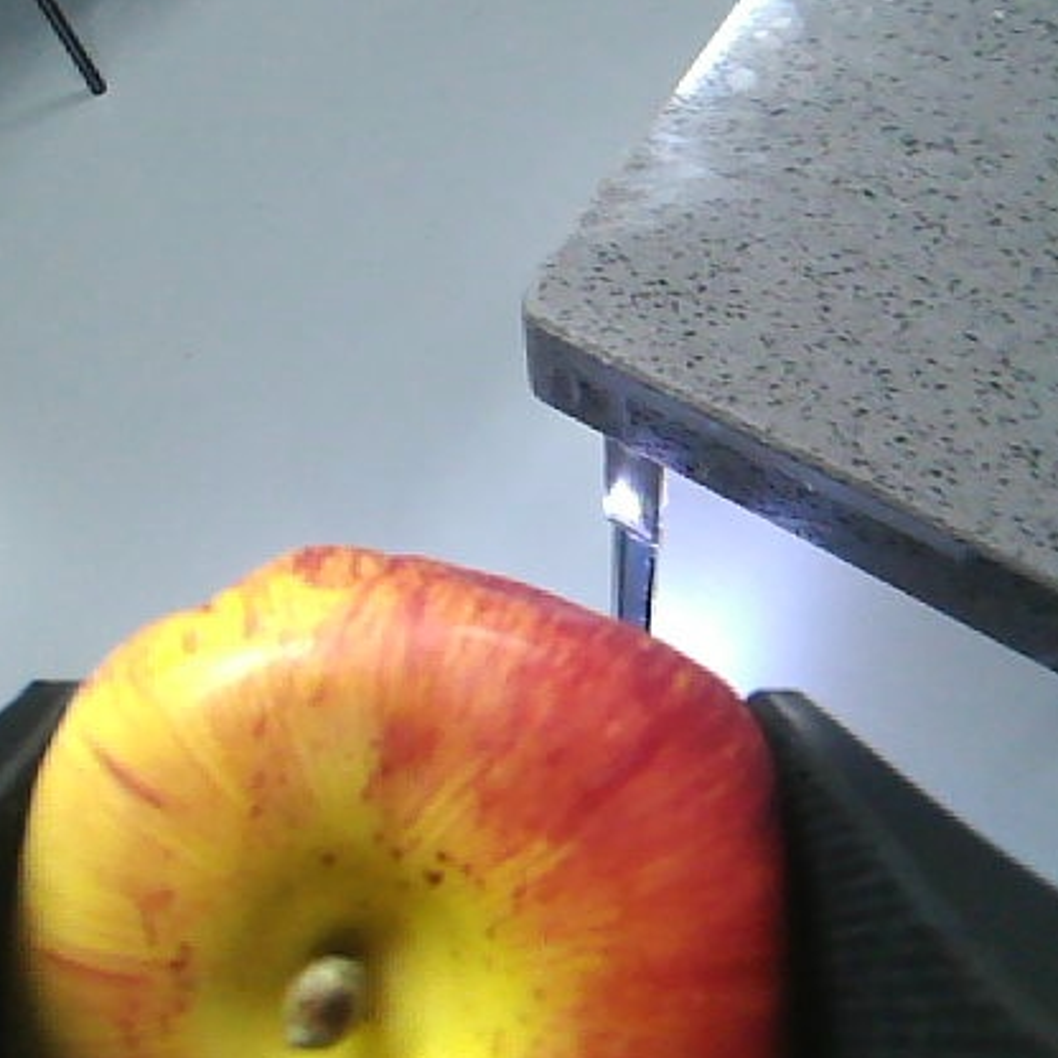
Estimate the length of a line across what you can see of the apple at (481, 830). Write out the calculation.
Physical size ≈ 5.7 cm
Edges: (29, 830), (776, 830)
Size in the image = 776 - 29 = 747 px
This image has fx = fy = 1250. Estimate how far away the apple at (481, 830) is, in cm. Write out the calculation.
Distance = focal length × physical size / size in the image = 1250 × 5.7 / 747 = 9.5 cm
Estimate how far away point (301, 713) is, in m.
0.094
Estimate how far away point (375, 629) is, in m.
0.098
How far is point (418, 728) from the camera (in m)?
0.093
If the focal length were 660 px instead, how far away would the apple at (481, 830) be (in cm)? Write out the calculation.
Distance = focal length × physical size / size in the image = 660 × 5.7 / 747 = 5.0 cm
